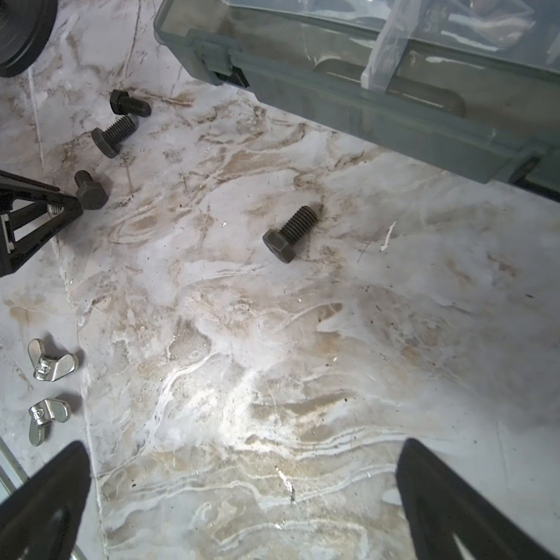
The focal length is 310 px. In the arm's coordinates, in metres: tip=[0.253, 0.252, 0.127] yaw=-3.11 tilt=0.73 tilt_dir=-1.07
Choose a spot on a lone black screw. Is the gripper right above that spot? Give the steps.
Lone black screw: pixel (288, 234)
Spot straight below the gripper: (312, 395)
Offset right in the picture ≈ -0.008 m
Offset up in the picture ≈ 0.092 m
Picture right, in the arm's axes = (cos(yaw), sin(yaw)) = (cos(-3.11), sin(-3.11)) = (-1.000, -0.032)
Picture up, in the arm's axes = (-sin(yaw), cos(yaw)) = (0.032, -1.000)
Move = offset right × picture right + offset up × picture up = -0.008 × (-1.000, -0.032) + 0.092 × (0.032, -1.000) = (0.011, -0.092) m
Target = tip + move = (0.253, 0.252) + (0.011, -0.092) = (0.264, 0.160) m
Length of the move = √(0.011² + (-0.092)²) = 0.093 m
Lined up (within 0.02 m)? 0.093 ≥ 0.02, so no
